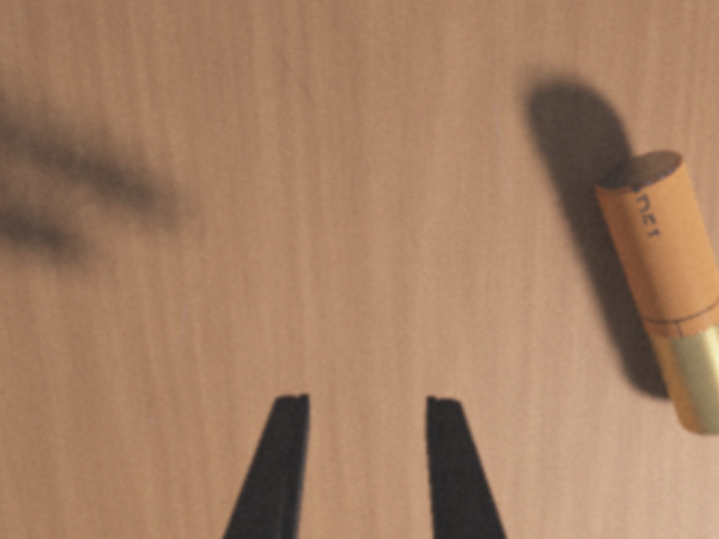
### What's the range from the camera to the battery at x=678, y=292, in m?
approx. 0.18 m

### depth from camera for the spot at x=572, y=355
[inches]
approx. 8 in

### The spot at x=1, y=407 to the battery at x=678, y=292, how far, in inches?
approx. 6 in

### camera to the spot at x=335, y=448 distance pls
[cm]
approx. 18 cm

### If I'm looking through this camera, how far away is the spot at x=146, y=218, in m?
approx. 0.16 m

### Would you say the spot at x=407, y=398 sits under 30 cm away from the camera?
yes

